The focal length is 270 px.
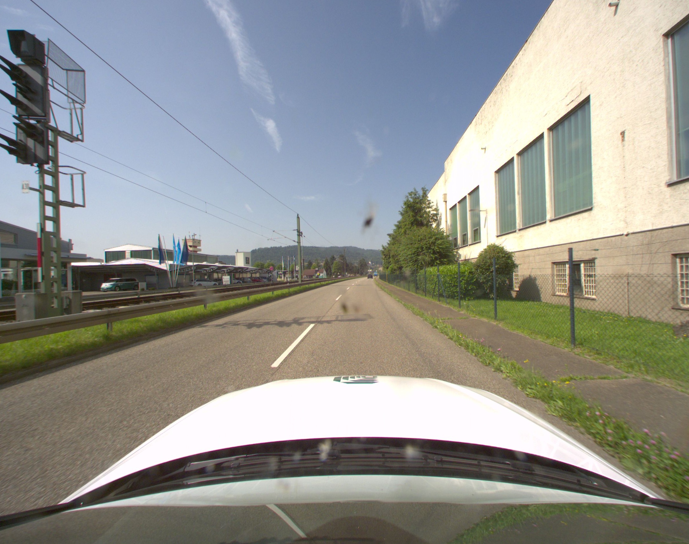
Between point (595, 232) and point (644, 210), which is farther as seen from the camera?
point (595, 232)

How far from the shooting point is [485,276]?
1175cm

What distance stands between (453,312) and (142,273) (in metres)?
49.0

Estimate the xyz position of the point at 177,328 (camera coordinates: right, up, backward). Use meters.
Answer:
(-4.76, -1.58, -7.77)

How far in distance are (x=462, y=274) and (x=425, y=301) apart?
7.16ft

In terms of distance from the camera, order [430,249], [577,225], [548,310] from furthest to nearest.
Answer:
[430,249] > [577,225] > [548,310]

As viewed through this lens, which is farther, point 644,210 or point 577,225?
point 577,225

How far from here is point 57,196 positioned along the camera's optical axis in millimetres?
7514

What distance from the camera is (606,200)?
28.2ft

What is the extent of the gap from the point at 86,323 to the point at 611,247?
14521 millimetres

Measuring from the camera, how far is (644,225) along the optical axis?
7.41 metres

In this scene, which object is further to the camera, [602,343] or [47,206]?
[47,206]

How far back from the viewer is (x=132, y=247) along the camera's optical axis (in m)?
55.8

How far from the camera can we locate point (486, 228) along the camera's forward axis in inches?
691

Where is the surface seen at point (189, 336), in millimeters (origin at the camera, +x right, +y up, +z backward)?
(-3930, -1627, -6922)

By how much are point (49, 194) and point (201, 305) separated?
17.6ft

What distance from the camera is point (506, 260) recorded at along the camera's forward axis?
11756 mm

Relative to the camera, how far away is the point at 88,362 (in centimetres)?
495

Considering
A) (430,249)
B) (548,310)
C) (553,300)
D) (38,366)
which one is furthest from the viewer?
(430,249)

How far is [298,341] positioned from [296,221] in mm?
31925

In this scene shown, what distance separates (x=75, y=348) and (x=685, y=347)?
10833mm

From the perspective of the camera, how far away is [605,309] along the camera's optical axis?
874 centimetres

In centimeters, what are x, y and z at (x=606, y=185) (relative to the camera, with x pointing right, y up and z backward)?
(863, 279, -861)
